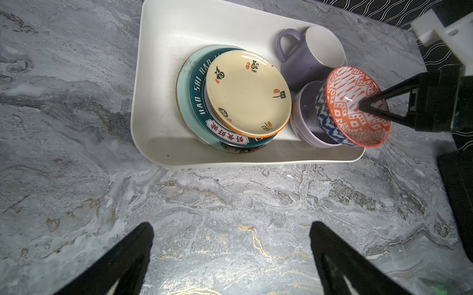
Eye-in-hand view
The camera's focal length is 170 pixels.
> How close are the fingertips to the orange bowl seen at x=346, y=120, distance-wise? Give it in centimetres.
29.4 cm
> Which direction and how far sideways to align the fingertips with the lavender bowl seen at x=307, y=115? Give it in centimetres.
right by 13.1 cm
> Robot self-check: advance 30 cm in gripper direction; still short of the lavender bowl seen at x=307, y=115? Return a boolean.
false
